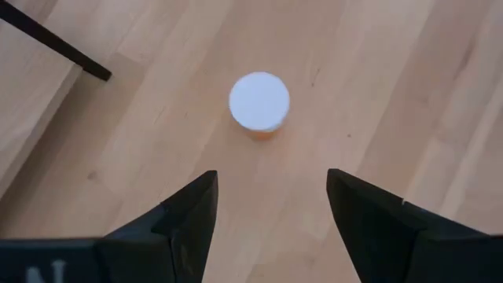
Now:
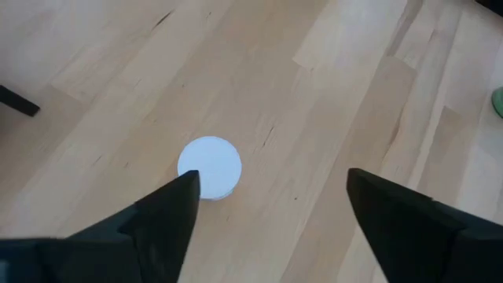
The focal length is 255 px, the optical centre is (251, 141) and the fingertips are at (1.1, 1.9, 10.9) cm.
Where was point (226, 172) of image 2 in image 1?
[275, 103]
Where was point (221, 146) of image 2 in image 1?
[268, 80]
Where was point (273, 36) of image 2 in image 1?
out of view
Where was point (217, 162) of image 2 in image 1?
[265, 95]
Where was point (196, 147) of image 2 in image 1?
[244, 83]
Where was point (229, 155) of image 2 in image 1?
[276, 86]
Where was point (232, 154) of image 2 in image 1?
[278, 85]
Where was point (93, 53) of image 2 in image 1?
[146, 17]
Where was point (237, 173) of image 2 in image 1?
[286, 103]
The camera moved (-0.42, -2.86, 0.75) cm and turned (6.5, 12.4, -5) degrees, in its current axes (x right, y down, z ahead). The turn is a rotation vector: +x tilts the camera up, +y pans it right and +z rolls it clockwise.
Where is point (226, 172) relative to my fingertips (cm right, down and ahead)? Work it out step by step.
Same point in image 1: (275, 103)
Lens distortion: small
Without the rotation = (275, 103) rotated by (-6.5, -12.4, 5) degrees = (222, 132)
Disparity in y = 132 − 172 = -40 px
Pixels from centre = 132 − 141 = -9 px
Depth = (focal length × move down − pixels from centre × move ahead) ÷ disparity = (255 × (-2.86) − (-9) × 0.75) ÷ (-40) = (-729.3 − (-6.75)) ÷ (-40) = -722.55 ÷ (-40) = 18.1 cm
Right of the camera = (x − centre x) × depth ÷ focal length = (226 − 251) × 18.1 ÷ 255 = -1.8 cm
Down from the camera = (y − centre y) × depth ÷ focal length = (172 − 141) × 18.1 ÷ 255 = 2.2 cm
Offset = (right, down, depth) − fingertips = (-1.8, 2.2, 18.1) − (1.1, 1.9, 10.9) = (-2.9, 0.3, 7.2) cm
Between the fingers? no
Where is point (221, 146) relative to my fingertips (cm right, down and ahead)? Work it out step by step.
Same point in image 1: (268, 80)
Lens distortion: small
Without the rotation = (268, 80) rotated by (-6.5, -12.4, 5) degrees = (217, 109)
Disparity in y = 109 − 146 = -37 px
Pixels from centre = 109 − 141 = -32 px
Depth = (focal length × move down − pixels from centre × move ahead) ÷ disparity = (255 × (-2.86) − (-32) × 0.75) ÷ (-37) = (-729.3 − (-24)) ÷ (-37) = -705.3 ÷ (-37) = 19.1 cm
Right of the camera = (x − centre x) × depth ÷ focal length = (221 − 251) × 19.1 ÷ 255 = -2.2 cm
Down from the camera = (y − centre y) × depth ÷ focal length = (146 − 141) × 19.1 ÷ 255 = 0.4 cm
Offset = (right, down, depth) − fingertips = (-2.2, 0.4, 19.1) − (1.1, 1.9, 10.9) = (-3.3, -1.5, 8.2) cm
Between the fingers? no
